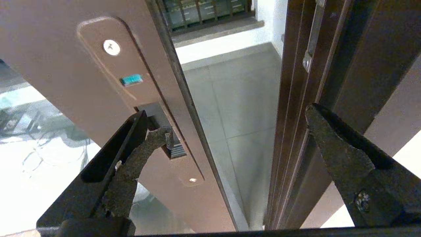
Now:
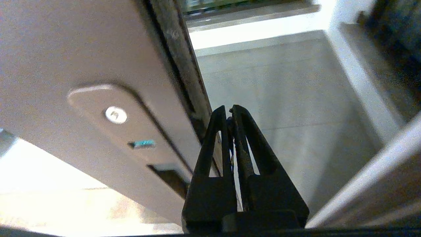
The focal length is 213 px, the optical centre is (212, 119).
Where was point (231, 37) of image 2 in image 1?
[188, 56]
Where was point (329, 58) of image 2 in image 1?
[277, 66]
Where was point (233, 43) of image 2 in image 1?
[191, 61]
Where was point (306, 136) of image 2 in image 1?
[264, 137]
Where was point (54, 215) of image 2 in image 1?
out of view
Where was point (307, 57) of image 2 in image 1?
[258, 67]
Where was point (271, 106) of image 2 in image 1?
[231, 115]
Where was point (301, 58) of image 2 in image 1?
[253, 68]
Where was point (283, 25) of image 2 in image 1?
[233, 41]
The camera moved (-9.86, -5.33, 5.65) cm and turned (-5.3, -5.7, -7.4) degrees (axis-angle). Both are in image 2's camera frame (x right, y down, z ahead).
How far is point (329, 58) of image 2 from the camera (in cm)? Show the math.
In image 1: (277, 66)
Lens distortion: small
Corrected for the turn = (277, 66) rotated by (5.3, 5.7, 7.4) degrees = (311, 53)
Disparity in x = 311 - 329 = -18 px
Pixels from centre = 311 - 212 = 99 px
Depth = (focal length * move right - pixels from centre * move ahead) / disparity = (213 * (-9.86) - 99 * 5.65) / (-18) = (-2100.18 - 559.35) / (-18) = -2659.53 / (-18) = 147.8 cm
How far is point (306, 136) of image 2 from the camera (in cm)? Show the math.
In image 1: (264, 137)
Lens distortion: small
Corrected for the turn = (264, 137) rotated by (5.3, 5.7, 7.4) degrees = (285, 126)
Disparity in x = 285 - 306 = -21 px
Pixels from centre = 285 - 212 = 73 px
Depth = (focal length * move right - pixels from centre * move ahead) / disparity = (213 * (-9.86) - 73 * 5.65) / (-21) = (-2100.18 - 412.45) / (-21) = -2512.63 / (-21) = 119.6 cm
